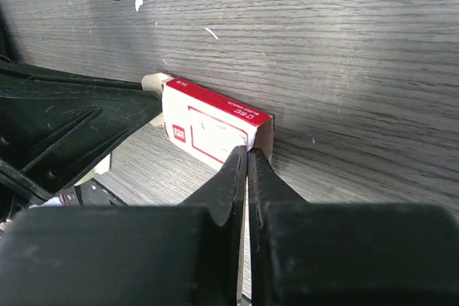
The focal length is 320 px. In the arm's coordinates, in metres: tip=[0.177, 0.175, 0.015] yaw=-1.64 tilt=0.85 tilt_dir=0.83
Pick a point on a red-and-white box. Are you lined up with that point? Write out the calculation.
Red-and-white box: pixel (205, 123)
Where the gripper would land, going straight down: (259, 148)
Error right in the picture ~ -0.025 m
Error up in the picture ~ 0.010 m
Picture right, in the arm's axes = (cos(yaw), sin(yaw)) = (cos(-1.64), sin(-1.64)) = (-0.069, -0.998)
Picture up, in the arm's axes = (-sin(yaw), cos(yaw)) = (0.998, -0.069)
Move = error right * picture right + error up * picture up = -0.025 * (-0.069, -0.998) + 0.010 * (0.998, -0.069) = (0.012, 0.024) m
Target = tip + move = (0.177, 0.175) + (0.012, 0.024) = (0.189, 0.199) m
Length of the move = sqrt(0.012**2 + 0.024**2) = 0.027 m
Lined up (within 0.02 m)? 0.027 >= 0.02, so no
